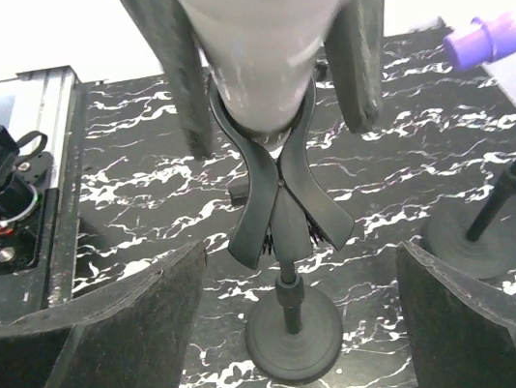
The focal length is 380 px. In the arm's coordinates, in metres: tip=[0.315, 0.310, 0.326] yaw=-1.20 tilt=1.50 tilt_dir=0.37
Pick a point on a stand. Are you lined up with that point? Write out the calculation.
Stand: at (294, 337)
Where the gripper would land, going straight down: (299, 250)
Gap right in the image ≈ -0.005 m
Gap up in the image ≈ 0.058 m (as if seen from straight overhead; perspective puts the point's pixel below the landing spot)
Image right, in the arm's axes = (cos(yaw), sin(yaw)) = (cos(-1.20), sin(-1.20)) = (0.362, -0.932)
Image up, in the arm's axes = (-sin(yaw), cos(yaw)) = (0.932, 0.362)
Move = gap right * image right + gap up * image up = -0.005 * (0.362, -0.932) + 0.058 * (0.932, 0.362) = (0.052, 0.026) m
Goal = tip + move = (0.315, 0.310) + (0.052, 0.026) = (0.367, 0.336) m
Distance to move = sqrt(0.052^2 + 0.026^2) = 0.058 m
Lined up (within 0.02 m)? 0.058 >= 0.02, so no
